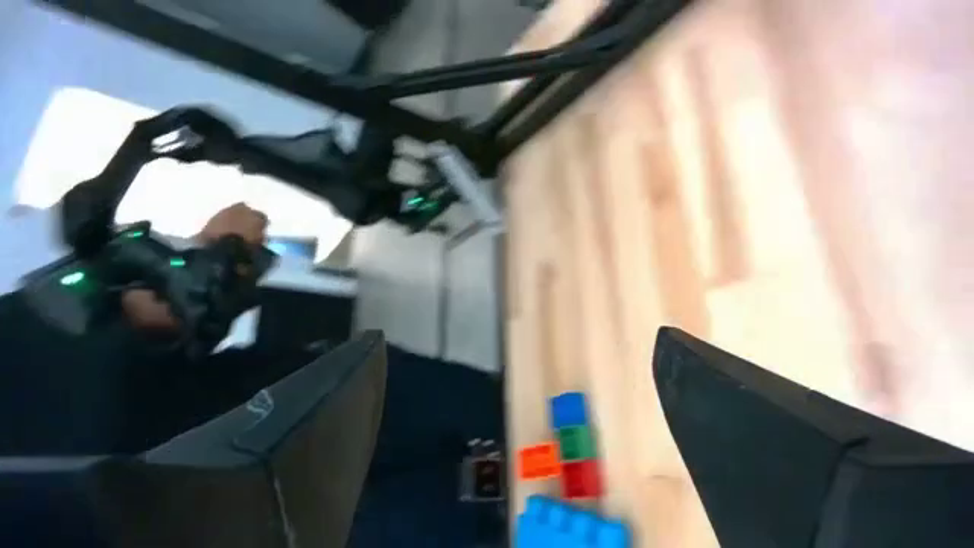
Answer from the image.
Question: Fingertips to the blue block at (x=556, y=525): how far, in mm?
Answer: 407

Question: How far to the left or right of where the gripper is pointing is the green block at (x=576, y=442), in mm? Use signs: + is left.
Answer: -74

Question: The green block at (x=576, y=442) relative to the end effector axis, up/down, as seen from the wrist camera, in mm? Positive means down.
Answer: +259

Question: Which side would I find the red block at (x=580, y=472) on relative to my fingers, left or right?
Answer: right

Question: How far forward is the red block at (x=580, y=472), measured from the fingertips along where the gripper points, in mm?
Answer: 262

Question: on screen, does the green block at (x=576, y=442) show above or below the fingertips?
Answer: below

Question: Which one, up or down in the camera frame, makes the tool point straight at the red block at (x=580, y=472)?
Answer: down

